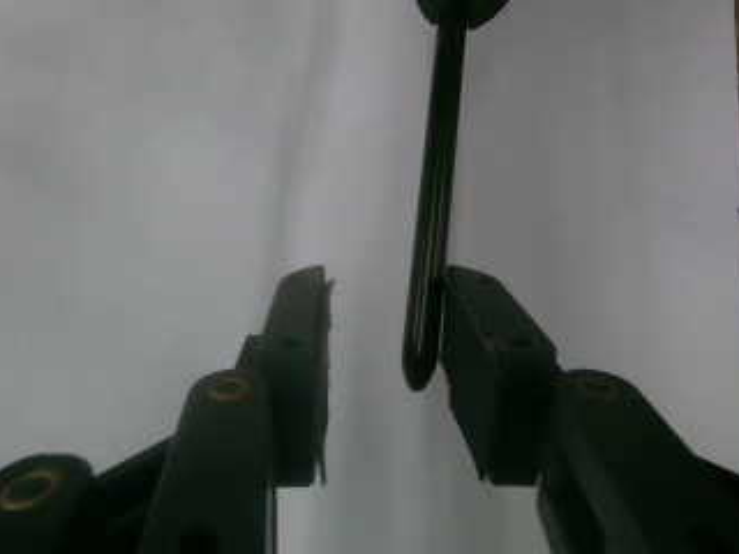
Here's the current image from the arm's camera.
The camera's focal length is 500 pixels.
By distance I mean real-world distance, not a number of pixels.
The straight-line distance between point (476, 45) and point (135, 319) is 0.165 m.
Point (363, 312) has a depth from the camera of 0.172 m.
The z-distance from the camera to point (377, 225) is 0.180 m.
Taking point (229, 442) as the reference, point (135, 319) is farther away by 0.103 m.
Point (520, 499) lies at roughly 0.163 m from the camera.
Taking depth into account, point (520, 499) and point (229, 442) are 0.133 m apart.
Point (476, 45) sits 0.200 m from the camera.
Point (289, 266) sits 0.173 m from the camera.
